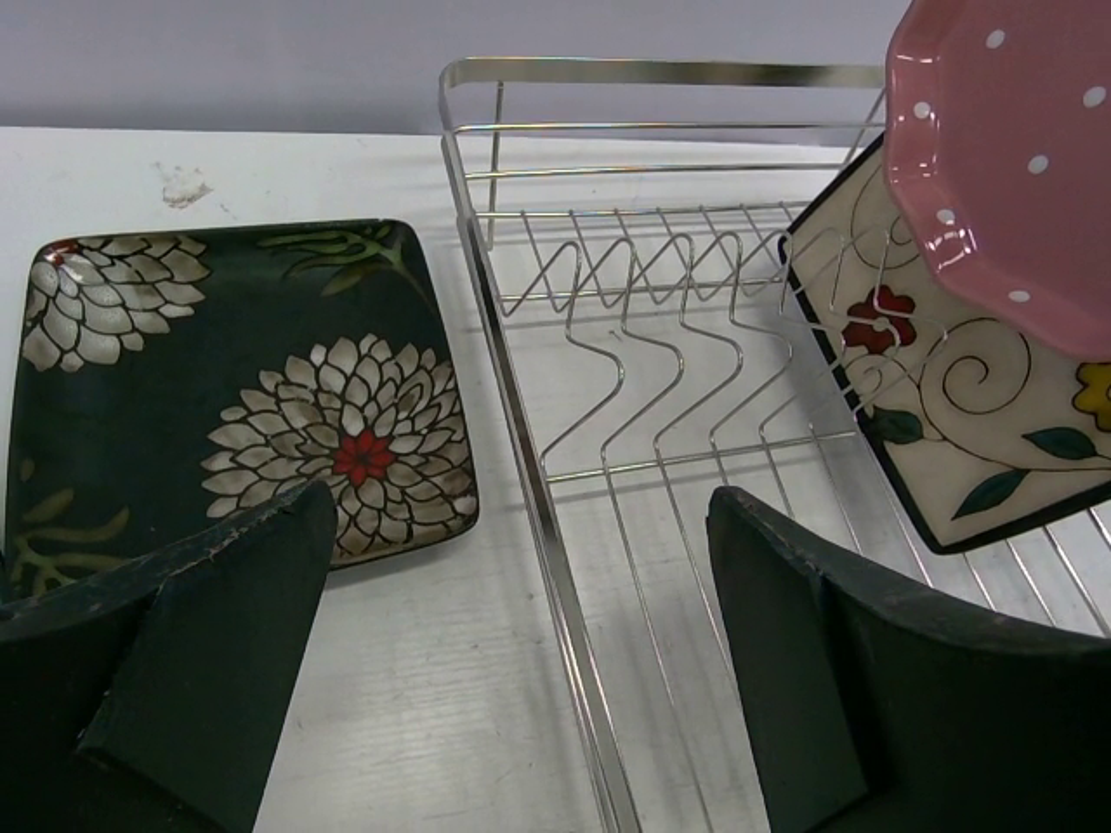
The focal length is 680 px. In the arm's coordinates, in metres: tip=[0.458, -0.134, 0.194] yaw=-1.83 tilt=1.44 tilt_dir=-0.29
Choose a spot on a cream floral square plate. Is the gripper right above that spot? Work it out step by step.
Cream floral square plate: pixel (985, 426)
Going straight down, the gripper lands at: (448, 669)
Gap right in the picture ≈ 0.238 m
Gap up in the picture ≈ 0.104 m
Picture right, in the arm's axes = (cos(yaw), sin(yaw)) = (cos(-1.83), sin(-1.83)) = (-0.256, -0.967)
Picture up, in the arm's axes = (-sin(yaw), cos(yaw)) = (0.967, -0.256)
Move = gap right × picture right + gap up × picture up = 0.238 × (-0.256, -0.967) + 0.104 × (0.967, -0.256) = (0.040, -0.257) m
Target = tip + move = (0.458, -0.134) + (0.040, -0.257) = (0.498, -0.391) m
Distance to move = √(0.040² + (-0.257)²) = 0.260 m
Lined up (within 0.02 m)? 0.260 ≥ 0.02, so no
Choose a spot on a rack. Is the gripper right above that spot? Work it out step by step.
Rack: pixel (662, 368)
Going straight down, the gripper lands at: (448, 669)
Gap right in the picture ≈ 0.111 m
Gap up in the picture ≈ 0.172 m
Picture right, in the arm's axes = (cos(yaw), sin(yaw)) = (cos(-1.83), sin(-1.83)) = (-0.256, -0.967)
Picture up, in the arm's axes = (-sin(yaw), cos(yaw)) = (0.967, -0.256)
Move = gap right × picture right + gap up × picture up = 0.111 × (-0.256, -0.967) + 0.172 × (0.967, -0.256) = (0.138, -0.151) m
Target = tip + move = (0.458, -0.134) + (0.138, -0.151) = (0.596, -0.285) m
Distance to move = √(0.138² + (-0.151)²) = 0.205 m
Lined up (within 0.02 m)? 0.205 ≥ 0.02, so no
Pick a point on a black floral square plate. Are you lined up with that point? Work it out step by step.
Black floral square plate: pixel (205, 372)
Going straight down, the gripper lands at: (448, 669)
Gap right in the picture ≈ -0.131 m
Gap up in the picture ≈ 0.133 m
Picture right, in the arm's axes = (cos(yaw), sin(yaw)) = (cos(-1.83), sin(-1.83)) = (-0.256, -0.967)
Picture up, in the arm's axes = (-sin(yaw), cos(yaw)) = (0.967, -0.256)
Move = gap right × picture right + gap up × picture up = -0.131 × (-0.256, -0.967) + 0.133 × (0.967, -0.256) = (0.162, 0.093) m
Target = tip + move = (0.458, -0.134) + (0.162, 0.093) = (0.620, -0.041) m
Distance to move = √(0.162² + 0.093²) = 0.187 m
Lined up (within 0.02 m)? 0.187 ≥ 0.02, so no
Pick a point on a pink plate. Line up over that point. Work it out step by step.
Pink plate: pixel (997, 143)
Going straight down, the gripper lands at: (448, 669)
Gap right in the picture ≈ 0.206 m
Gap up in the picture ≈ 0.192 m
Picture right, in the arm's axes = (cos(yaw), sin(yaw)) = (cos(-1.83), sin(-1.83)) = (-0.256, -0.967)
Picture up, in the arm's axes = (-sin(yaw), cos(yaw)) = (0.967, -0.256)
Move = gap right × picture right + gap up × picture up = 0.206 × (-0.256, -0.967) + 0.192 × (0.967, -0.256) = (0.133, -0.248) m
Target = tip + move = (0.458, -0.134) + (0.133, -0.248) = (0.591, -0.382) m
Distance to move = √(0.133² + (-0.248)²) = 0.281 m
Already lined up (within 0.02 m)? 0.281 ≥ 0.02, so no
